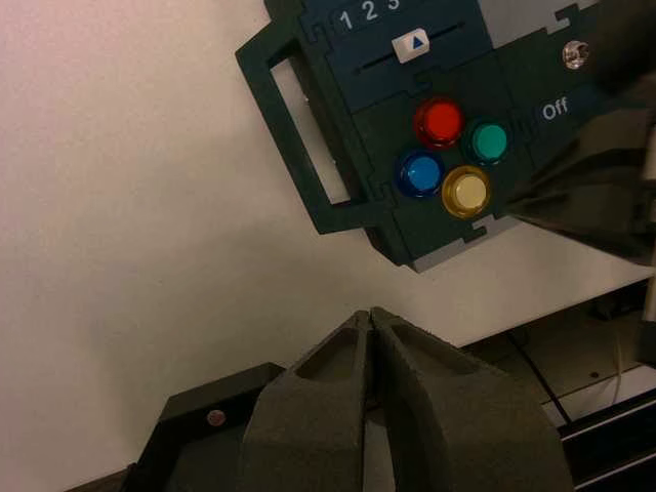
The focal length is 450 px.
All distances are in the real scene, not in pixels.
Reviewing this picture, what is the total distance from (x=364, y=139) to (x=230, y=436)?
0.188 m

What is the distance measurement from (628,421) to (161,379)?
0.417m

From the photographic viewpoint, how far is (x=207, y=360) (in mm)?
366

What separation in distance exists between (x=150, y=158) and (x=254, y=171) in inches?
3.04

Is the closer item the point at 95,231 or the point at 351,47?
the point at 351,47

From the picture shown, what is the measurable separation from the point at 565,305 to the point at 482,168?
0.650 feet

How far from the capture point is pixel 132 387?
14.25 inches

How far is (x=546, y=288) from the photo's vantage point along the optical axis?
39.2 centimetres

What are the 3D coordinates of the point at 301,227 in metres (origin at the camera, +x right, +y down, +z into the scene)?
(-0.021, -0.015, 0.356)

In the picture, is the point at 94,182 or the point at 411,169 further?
the point at 94,182

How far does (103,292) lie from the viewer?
1.137 ft

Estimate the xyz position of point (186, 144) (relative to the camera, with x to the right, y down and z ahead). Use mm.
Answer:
(-106, -77, 335)

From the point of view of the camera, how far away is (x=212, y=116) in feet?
1.095

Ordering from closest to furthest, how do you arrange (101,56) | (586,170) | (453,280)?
1. (586,170)
2. (101,56)
3. (453,280)

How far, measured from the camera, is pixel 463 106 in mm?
270

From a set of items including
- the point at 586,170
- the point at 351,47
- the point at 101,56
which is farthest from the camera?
the point at 101,56

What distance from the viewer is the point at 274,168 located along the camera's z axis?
0.346 m

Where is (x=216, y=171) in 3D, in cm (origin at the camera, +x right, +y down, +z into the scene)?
(-8.5, -5.7, 34.1)

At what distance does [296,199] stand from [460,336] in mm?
189

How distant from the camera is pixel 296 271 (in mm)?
361

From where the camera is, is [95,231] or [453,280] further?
[453,280]

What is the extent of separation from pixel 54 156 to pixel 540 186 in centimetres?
32.4

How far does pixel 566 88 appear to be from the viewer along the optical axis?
27.7 cm
